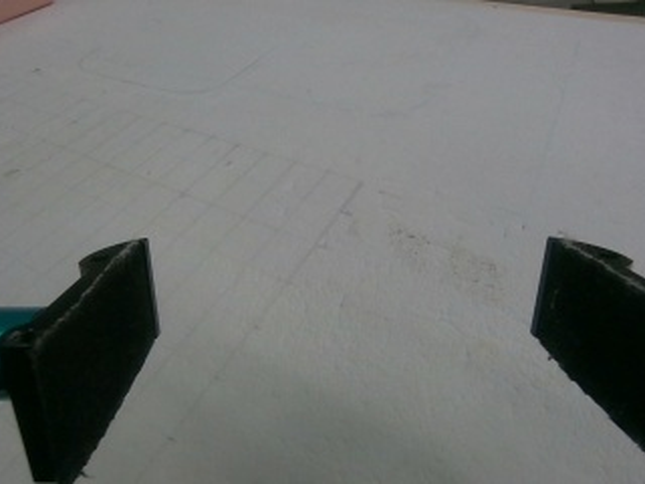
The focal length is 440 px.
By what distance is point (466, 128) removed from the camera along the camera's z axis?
0.253m

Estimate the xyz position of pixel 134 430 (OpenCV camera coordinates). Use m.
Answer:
(-0.061, 0.061, 0.138)

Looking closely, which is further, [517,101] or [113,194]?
[517,101]

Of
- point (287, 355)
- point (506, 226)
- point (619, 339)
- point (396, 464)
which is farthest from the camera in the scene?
point (506, 226)

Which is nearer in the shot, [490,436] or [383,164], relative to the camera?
[490,436]

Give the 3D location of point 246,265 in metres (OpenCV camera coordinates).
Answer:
(-0.033, 0.010, 0.187)

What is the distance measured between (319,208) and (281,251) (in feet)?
0.104

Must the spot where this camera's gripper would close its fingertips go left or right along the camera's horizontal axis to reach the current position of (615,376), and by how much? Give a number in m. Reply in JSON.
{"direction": "right", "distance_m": 0.047}

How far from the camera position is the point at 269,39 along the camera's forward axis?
350 mm

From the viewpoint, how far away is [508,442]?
0.135m

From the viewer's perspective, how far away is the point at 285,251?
19.2 centimetres

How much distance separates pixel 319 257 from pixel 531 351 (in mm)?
87

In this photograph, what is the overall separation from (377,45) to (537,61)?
111mm

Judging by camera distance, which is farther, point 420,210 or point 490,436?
point 420,210

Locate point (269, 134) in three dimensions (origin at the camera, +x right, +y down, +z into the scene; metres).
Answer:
(-0.032, -0.063, 0.255)

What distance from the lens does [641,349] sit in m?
0.072

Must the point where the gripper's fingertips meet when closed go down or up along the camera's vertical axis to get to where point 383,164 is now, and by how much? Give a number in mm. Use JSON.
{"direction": "up", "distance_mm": 47}

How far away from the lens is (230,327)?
165mm

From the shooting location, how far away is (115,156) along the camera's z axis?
0.806ft

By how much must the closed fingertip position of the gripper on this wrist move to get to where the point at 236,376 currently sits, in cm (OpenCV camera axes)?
(-3.2, 4.0, 3.9)

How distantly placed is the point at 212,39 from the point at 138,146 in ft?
0.501

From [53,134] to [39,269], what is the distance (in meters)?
0.119

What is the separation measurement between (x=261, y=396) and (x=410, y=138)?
0.542 ft

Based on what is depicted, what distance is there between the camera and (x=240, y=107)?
10.95 inches

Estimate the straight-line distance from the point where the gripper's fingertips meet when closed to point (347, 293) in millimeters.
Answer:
65

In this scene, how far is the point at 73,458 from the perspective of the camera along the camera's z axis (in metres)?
0.064

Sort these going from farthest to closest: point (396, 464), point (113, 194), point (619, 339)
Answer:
point (113, 194) > point (396, 464) > point (619, 339)
